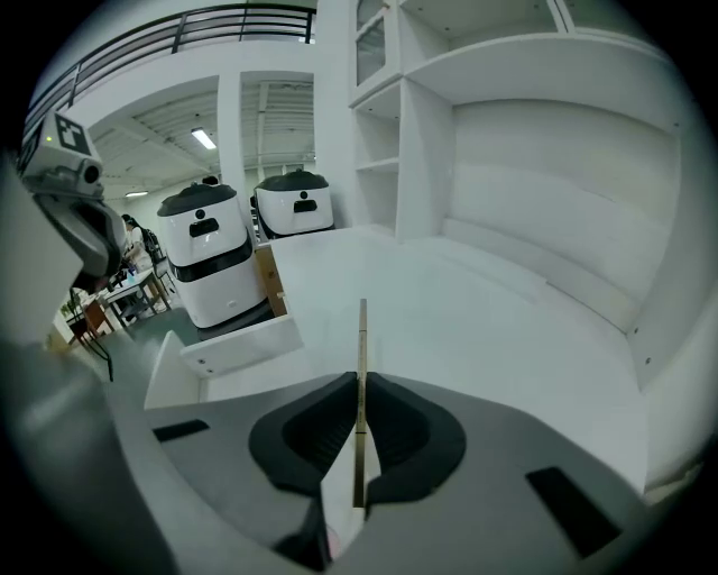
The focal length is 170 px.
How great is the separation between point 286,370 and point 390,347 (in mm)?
223

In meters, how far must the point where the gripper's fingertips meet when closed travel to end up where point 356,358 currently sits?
0.07

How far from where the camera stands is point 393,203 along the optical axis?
2.452 ft

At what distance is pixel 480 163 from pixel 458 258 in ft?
1.13

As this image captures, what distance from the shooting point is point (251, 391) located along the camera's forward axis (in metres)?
0.25

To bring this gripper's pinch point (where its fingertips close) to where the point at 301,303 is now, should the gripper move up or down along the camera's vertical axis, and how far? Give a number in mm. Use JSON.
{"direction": "up", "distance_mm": 29}

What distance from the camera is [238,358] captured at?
0.27 meters

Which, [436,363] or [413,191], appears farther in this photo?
[413,191]

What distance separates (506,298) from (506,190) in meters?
0.36

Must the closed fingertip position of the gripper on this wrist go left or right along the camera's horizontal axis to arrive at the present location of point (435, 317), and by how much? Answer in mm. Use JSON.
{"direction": "right", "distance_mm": 114}

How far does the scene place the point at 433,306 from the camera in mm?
251

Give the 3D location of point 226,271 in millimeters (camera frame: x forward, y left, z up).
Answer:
(869, 821, 106)

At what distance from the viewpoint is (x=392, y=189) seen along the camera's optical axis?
70.1cm

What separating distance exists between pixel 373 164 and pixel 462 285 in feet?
1.60

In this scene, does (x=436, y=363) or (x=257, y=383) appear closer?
(x=436, y=363)

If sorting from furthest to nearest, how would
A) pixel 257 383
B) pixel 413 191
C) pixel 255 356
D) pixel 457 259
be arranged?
1. pixel 413 191
2. pixel 457 259
3. pixel 255 356
4. pixel 257 383

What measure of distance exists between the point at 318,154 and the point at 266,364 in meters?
1.97

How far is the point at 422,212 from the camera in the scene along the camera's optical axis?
51.8 centimetres

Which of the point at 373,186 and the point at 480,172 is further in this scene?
the point at 373,186

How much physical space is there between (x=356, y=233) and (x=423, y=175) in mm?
308

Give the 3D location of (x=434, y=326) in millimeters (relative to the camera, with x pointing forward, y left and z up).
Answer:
(214, -99, -51)

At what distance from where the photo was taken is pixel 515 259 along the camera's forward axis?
0.40m

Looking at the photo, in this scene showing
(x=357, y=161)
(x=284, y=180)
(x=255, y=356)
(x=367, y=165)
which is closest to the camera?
(x=255, y=356)

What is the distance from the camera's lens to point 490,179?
395 mm

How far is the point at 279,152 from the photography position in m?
3.64

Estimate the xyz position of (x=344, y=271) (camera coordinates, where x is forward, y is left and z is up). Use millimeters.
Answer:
(353, 34, 37)

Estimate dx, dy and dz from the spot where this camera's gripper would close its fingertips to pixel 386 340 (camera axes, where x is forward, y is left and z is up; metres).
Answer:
(0.090, -0.038, -0.009)
